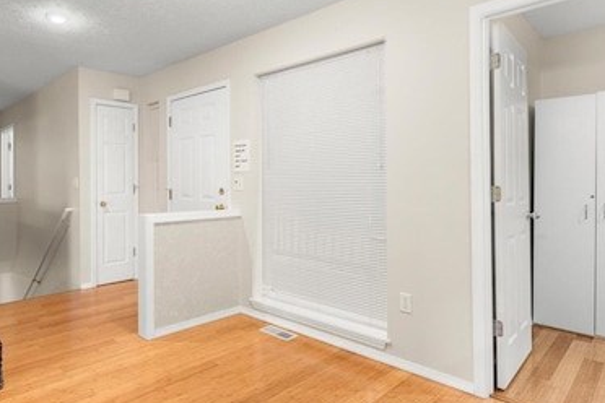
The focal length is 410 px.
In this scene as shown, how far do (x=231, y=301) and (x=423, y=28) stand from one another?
2.59 meters

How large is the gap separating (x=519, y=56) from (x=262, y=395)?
2707mm

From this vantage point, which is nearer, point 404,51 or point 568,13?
point 404,51

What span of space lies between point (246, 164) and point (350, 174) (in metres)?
1.01

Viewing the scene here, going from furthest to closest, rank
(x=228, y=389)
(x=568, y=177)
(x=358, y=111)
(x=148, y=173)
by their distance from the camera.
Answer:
(x=148, y=173), (x=568, y=177), (x=358, y=111), (x=228, y=389)

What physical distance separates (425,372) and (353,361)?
16.7 inches

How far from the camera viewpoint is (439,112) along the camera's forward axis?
2532mm

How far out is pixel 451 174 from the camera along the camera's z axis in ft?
8.26

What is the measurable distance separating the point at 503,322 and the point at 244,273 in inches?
76.6

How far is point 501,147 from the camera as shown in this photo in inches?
102

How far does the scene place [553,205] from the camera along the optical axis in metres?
3.68

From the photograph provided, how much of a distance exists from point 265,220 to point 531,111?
2423mm

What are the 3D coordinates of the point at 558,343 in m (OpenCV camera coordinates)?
(1.78, 1.00, 3.41)

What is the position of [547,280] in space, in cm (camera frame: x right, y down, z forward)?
(189, 61, 373)

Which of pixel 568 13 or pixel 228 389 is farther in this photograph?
pixel 568 13

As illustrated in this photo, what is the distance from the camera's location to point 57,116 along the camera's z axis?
4.51 metres

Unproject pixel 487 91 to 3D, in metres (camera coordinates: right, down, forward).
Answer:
(0.97, -0.62, 2.41)

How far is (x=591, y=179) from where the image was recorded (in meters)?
3.54

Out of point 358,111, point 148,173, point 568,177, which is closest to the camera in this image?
point 358,111

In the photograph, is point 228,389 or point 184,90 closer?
point 228,389

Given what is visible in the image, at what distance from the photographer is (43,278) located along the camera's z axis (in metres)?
4.87

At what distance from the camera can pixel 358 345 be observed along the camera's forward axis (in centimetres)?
294

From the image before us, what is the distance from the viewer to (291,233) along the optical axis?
3.39 m
